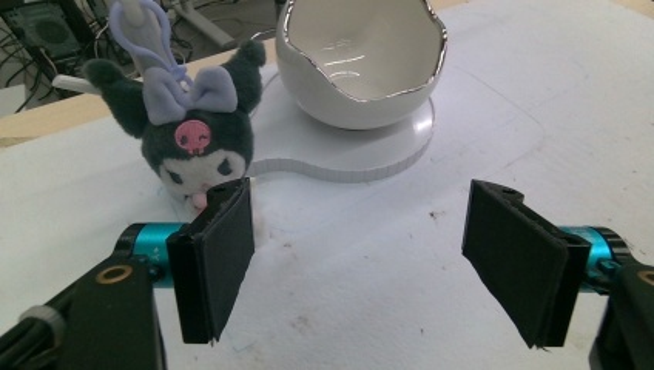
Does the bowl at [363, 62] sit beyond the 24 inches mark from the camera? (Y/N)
N

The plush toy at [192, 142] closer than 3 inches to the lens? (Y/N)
N

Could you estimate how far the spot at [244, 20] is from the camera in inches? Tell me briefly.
Maybe 65.8 inches.

